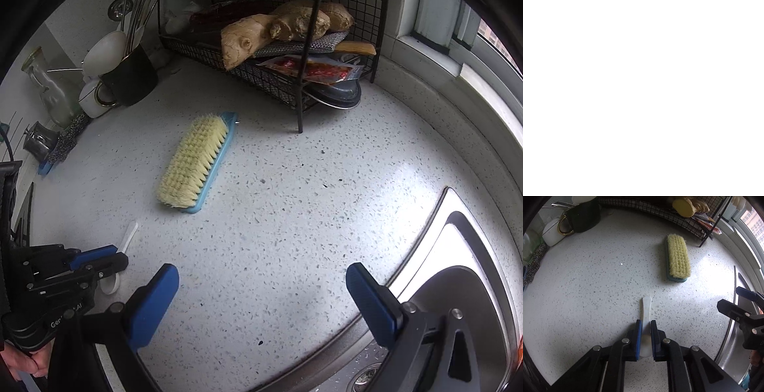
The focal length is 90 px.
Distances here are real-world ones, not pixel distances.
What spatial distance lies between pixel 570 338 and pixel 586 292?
8.2cm

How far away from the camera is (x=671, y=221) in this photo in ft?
0.551

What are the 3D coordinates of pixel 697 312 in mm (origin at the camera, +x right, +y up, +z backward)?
(89, -29, -134)

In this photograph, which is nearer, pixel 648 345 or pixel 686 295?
pixel 648 345

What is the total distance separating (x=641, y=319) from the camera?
0.408 ft

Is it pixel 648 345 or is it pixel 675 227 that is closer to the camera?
pixel 648 345

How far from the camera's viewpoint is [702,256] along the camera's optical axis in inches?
6.76

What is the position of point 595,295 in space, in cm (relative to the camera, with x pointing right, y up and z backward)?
(-7.2, -0.2, -12.7)

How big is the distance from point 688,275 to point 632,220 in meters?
0.193

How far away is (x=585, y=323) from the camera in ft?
0.374

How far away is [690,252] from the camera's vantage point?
16.9cm

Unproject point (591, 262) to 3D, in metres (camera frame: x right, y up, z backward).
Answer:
(-0.093, 0.057, -0.141)

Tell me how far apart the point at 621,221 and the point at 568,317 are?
23.9 cm

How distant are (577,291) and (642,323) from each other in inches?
4.56

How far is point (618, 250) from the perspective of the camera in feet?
0.499

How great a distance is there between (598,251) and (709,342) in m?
0.267

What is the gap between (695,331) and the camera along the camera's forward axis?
0.125 m

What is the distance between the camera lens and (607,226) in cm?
17.2

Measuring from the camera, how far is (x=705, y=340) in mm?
122

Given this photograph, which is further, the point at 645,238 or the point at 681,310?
the point at 645,238

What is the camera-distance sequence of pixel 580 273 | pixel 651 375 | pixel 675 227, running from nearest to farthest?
pixel 651 375, pixel 580 273, pixel 675 227

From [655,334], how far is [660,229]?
21.8 cm

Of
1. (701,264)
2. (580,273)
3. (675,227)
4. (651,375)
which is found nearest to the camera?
(651,375)
